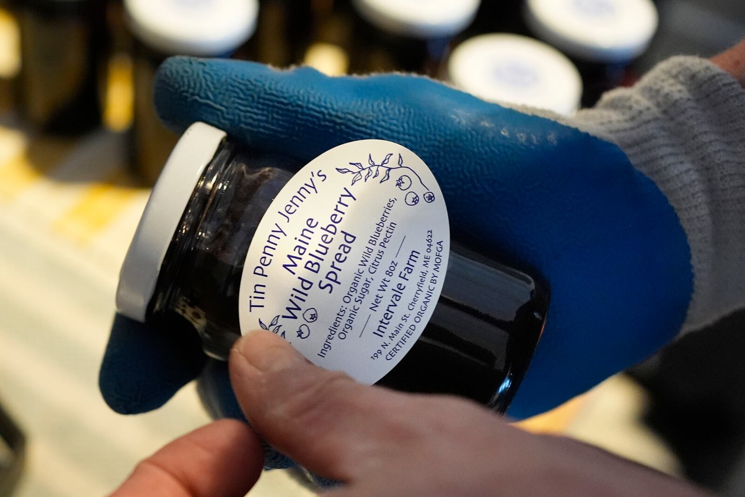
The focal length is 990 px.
Let's figure out how wide the blue rubber glove seen at (484, 200) is. (Unit: centimetres) A rough figure will do. Answer in JSON. -> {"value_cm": 10}
Let's figure out how wide the jar of blueberry spread seen at (331, 266) is. (Unit: centimetres) A rough figure will do. Answer in JSON. -> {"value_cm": 6}
Let's figure out how wide the glass jar seen at (218, 254) is. (Unit: centimetres) A rough figure will do. Answer in JSON. -> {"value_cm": 6}
What size is the jar of blueberry spread seen at (331, 266) along its longest edge in centimetres? A rough figure will do. Answer in JSON. -> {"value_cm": 11}
